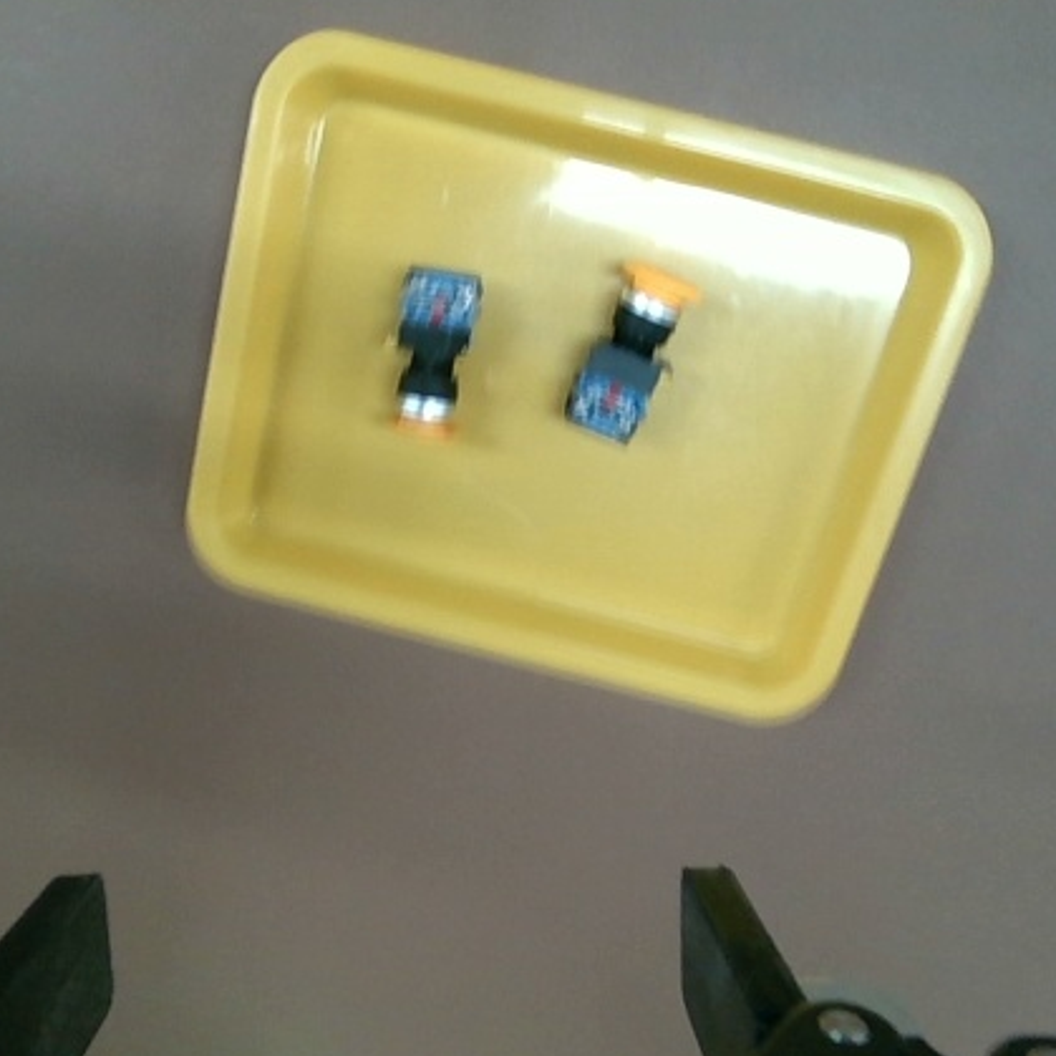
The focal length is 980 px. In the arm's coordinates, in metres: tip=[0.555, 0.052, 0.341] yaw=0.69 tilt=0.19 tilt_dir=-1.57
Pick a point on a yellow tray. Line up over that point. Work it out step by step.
Yellow tray: at (691, 563)
Spot straight below the gripper: (514, 472)
Error right in the image ~ 0.091 m
Error up in the image ~ -0.045 m
Image right, in the arm's axes = (cos(yaw), sin(yaw)) = (cos(0.69), sin(0.69)) = (0.771, 0.637)
Image up, in the arm's axes = (-sin(yaw), cos(yaw)) = (-0.637, 0.771)
Move = error right * image right + error up * image up = 0.091 * (0.771, 0.637) + (-0.045) * (-0.637, 0.771) = (0.099, 0.023) m
New position = tip + move = (0.555, 0.052) + (0.099, 0.023) = (0.654, 0.075) m
Distance to move = sqrt(0.099**2 + 0.023**2) = 0.102 m
Lined up before moving (within 0.02 m)? 0.102 >= 0.02, so no
